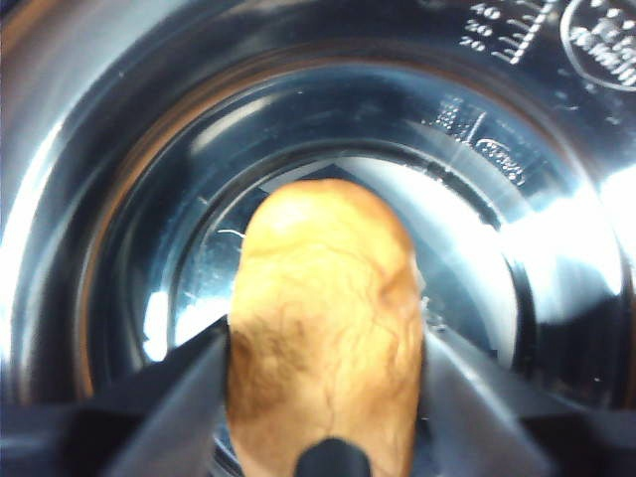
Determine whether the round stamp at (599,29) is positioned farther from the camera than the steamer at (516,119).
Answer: nope
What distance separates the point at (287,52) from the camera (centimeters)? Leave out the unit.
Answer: 14.5
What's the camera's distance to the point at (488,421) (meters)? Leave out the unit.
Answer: 0.101
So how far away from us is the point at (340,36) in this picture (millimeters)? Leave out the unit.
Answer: 139
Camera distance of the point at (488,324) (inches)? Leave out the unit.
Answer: 7.0
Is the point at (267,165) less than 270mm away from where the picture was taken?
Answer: yep
